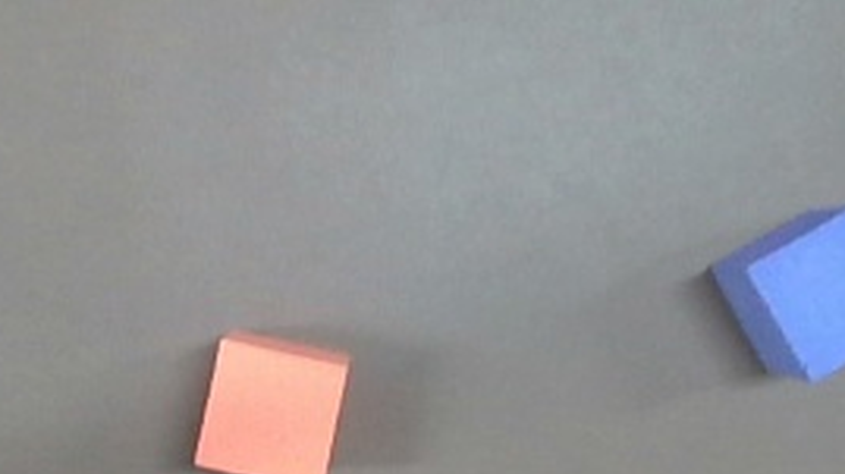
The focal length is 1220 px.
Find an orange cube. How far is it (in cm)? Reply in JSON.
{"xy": [274, 397], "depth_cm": 54.8}
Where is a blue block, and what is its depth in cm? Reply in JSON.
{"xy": [818, 299], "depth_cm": 54.6}
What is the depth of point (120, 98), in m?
0.593
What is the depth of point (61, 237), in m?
0.600
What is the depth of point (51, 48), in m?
0.591
